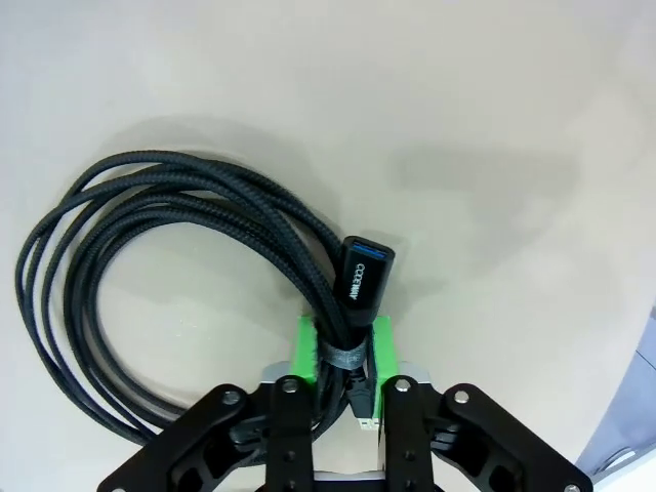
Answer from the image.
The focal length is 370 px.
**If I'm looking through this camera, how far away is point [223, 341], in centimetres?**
15.9 centimetres

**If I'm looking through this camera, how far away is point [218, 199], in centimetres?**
13.1 centimetres

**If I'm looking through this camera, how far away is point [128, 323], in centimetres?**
15.2 centimetres

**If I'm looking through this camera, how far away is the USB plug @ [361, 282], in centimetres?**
12.8 centimetres

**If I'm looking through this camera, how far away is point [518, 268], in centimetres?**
15.6 centimetres

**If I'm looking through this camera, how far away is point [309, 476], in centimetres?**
7.1 centimetres

